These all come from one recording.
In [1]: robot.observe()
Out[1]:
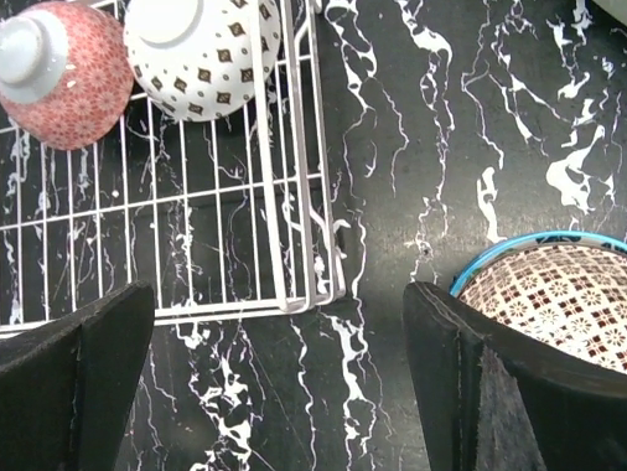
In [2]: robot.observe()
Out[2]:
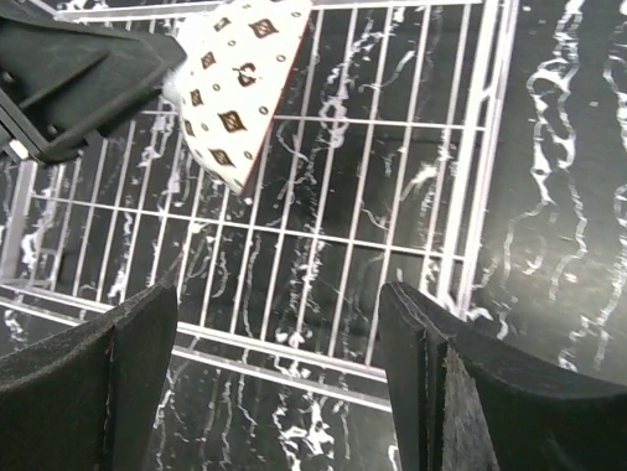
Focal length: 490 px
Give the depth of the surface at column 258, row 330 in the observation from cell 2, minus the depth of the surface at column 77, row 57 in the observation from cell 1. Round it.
7 centimeters.
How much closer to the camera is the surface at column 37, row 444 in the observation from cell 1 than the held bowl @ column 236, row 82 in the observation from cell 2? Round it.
14 centimeters.
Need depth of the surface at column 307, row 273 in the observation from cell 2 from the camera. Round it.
39 centimeters.
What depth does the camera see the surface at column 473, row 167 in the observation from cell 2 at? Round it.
35 centimeters.
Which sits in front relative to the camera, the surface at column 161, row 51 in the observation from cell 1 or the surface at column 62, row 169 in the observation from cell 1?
The surface at column 161, row 51 in the observation from cell 1.
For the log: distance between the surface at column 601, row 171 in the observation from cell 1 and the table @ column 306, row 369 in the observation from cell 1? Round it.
25 centimeters.
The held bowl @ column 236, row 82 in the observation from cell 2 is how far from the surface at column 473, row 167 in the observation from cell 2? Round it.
20 centimeters.
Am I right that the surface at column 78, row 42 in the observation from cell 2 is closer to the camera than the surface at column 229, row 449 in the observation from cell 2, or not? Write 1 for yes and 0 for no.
1
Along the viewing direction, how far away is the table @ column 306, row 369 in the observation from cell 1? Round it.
37 centimeters.
